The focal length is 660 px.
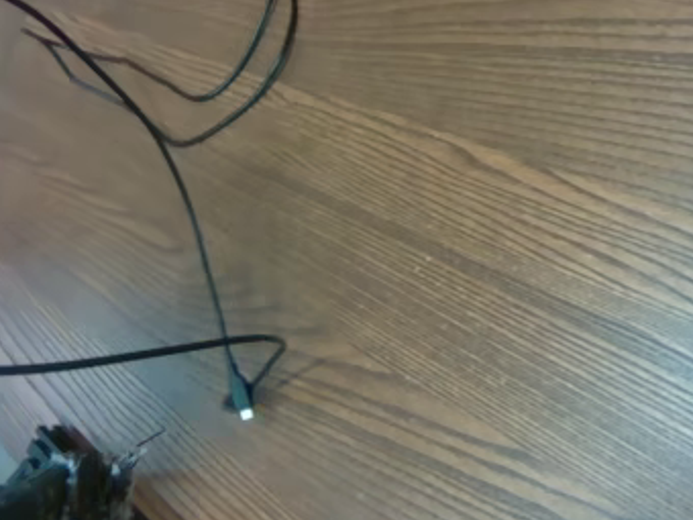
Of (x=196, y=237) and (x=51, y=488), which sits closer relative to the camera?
(x=51, y=488)

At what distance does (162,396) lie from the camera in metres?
0.587

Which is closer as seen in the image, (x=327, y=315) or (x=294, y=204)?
(x=327, y=315)

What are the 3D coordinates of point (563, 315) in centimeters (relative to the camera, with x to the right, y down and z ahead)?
(12.9, 3.3, 37.9)

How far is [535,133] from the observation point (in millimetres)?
416

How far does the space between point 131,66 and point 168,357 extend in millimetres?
322

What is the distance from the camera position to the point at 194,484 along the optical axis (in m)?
0.541

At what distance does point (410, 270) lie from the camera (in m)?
0.455

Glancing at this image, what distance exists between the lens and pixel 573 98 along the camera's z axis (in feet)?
1.323

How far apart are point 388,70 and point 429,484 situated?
11.85 inches

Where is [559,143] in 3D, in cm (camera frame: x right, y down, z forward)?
(13.5, -7.4, 40.3)

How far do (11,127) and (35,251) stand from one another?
19.3 cm

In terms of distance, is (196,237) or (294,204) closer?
(294,204)

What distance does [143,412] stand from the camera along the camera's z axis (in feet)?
1.959

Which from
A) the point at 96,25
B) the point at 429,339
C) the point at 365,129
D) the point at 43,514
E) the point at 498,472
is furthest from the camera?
the point at 96,25

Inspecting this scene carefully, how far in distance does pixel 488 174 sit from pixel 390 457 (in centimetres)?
19.7

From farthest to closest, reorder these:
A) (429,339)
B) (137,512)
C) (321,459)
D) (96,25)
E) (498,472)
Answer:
(96,25)
(137,512)
(321,459)
(429,339)
(498,472)

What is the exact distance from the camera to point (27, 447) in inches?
27.15

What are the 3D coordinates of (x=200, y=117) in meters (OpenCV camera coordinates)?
(-0.130, -0.132, 0.634)

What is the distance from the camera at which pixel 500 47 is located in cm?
44.6

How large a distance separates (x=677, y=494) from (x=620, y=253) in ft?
0.438

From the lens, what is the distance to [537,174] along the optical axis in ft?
1.343

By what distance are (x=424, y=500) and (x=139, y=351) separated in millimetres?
313
